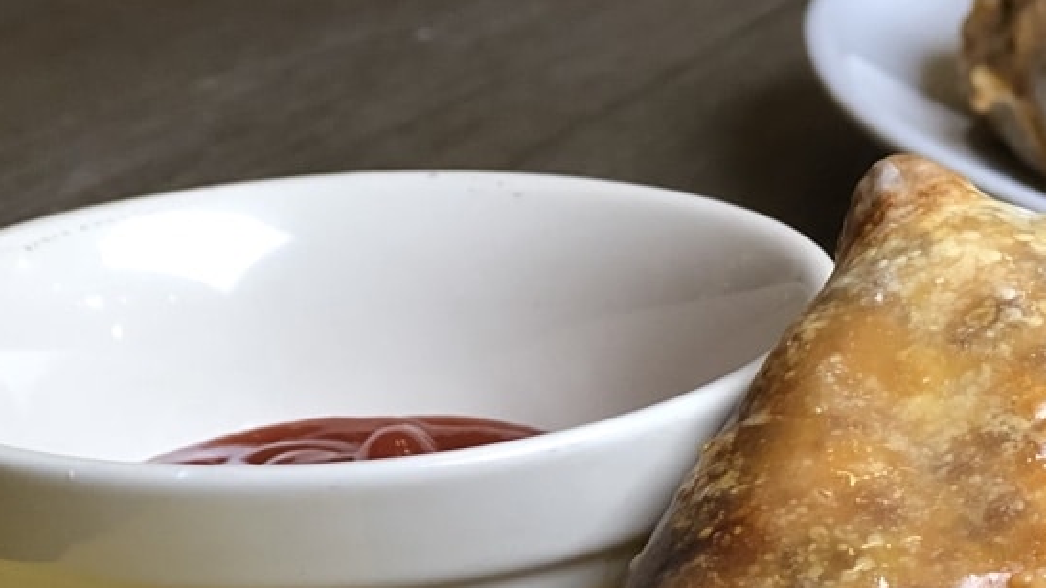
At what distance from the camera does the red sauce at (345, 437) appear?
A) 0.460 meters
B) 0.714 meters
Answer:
A
